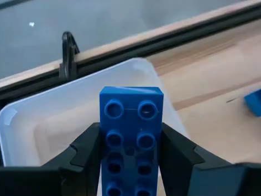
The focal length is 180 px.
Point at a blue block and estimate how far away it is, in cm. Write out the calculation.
Location: (131, 119)
Opposite edges: (104, 142), (158, 142)
Span in the image = 158 - 104 = 54 px
Actual span ~ 2.7 cm
Distance = focal length * actual span / span in the image = 180 * 2.7 / 54 = 9.0 cm
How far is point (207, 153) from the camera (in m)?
0.069
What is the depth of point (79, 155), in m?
0.066
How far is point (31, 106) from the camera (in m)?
0.232
